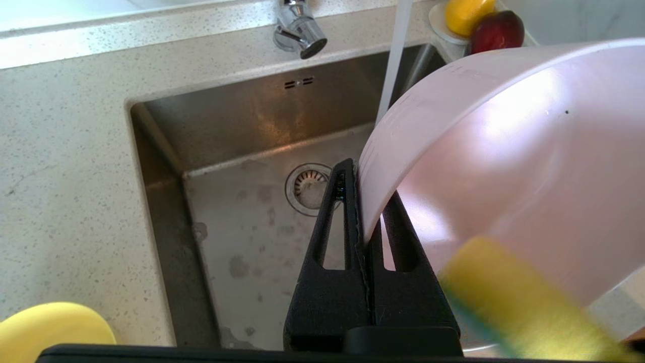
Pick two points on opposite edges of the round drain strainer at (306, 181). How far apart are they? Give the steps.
True size ≈ 9.7 cm
Edges: (298, 211), (312, 163)
Size in the image = √((312 − 298)² + (211 − 163)²) = 50 px
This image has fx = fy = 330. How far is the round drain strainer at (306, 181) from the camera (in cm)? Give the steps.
Distance from the camera = focal length × true size ÷ size in the image = 330 × 9.7 ÷ 50 = 64.0 cm
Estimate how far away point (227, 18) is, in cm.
48.1
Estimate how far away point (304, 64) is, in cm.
47.3
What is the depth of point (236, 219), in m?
0.57
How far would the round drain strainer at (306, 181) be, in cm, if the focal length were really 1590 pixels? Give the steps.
Distance from the camera = focal length × true size ÷ size in the image = 1590 × 9.7 ÷ 50 = 308.5 cm
